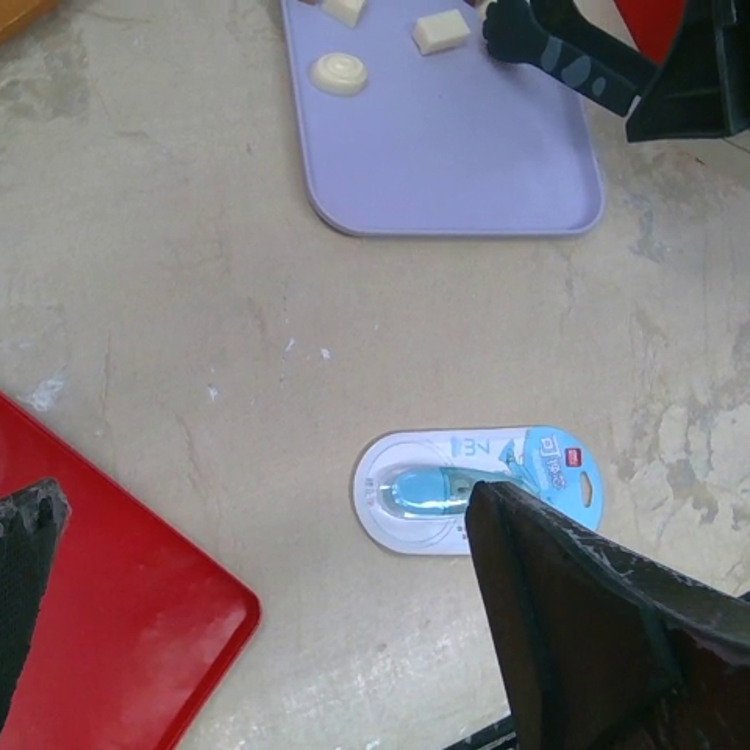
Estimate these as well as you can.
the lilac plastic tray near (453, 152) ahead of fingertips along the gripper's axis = 341 mm
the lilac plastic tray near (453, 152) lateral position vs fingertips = right by 103 mm
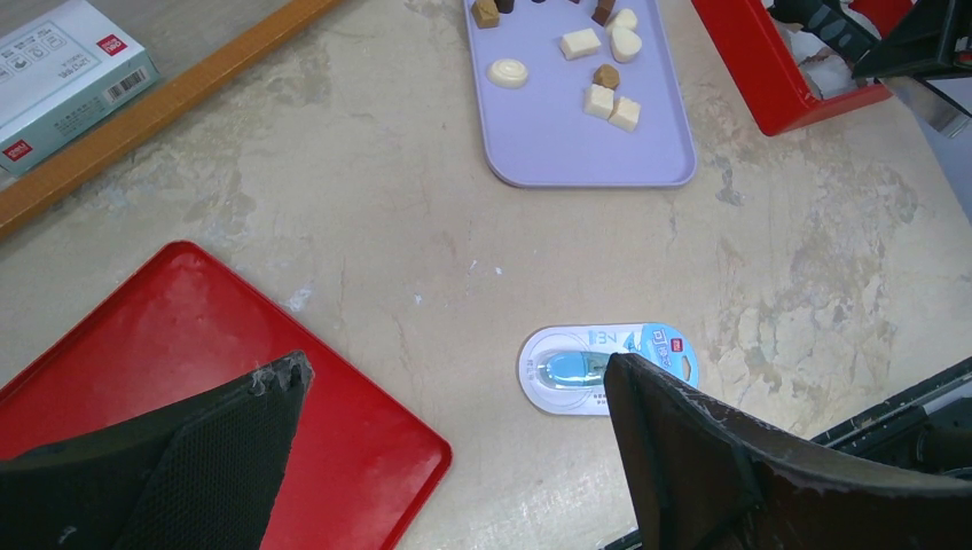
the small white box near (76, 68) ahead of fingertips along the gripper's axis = 225 mm
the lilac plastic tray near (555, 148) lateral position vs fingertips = right by 65 mm
